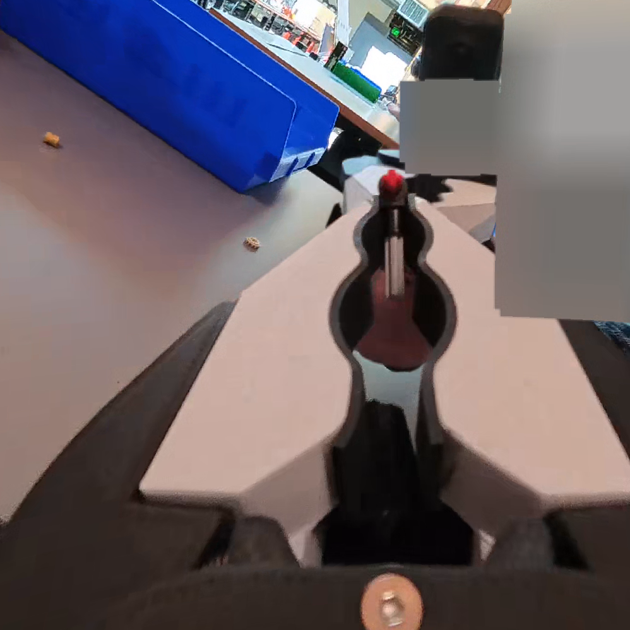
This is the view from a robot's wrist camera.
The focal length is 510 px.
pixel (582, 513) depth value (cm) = 6.0
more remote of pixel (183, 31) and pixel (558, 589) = pixel (183, 31)
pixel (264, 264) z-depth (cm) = 40.2
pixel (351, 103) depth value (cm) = 183.8
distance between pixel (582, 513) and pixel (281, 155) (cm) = 44.1
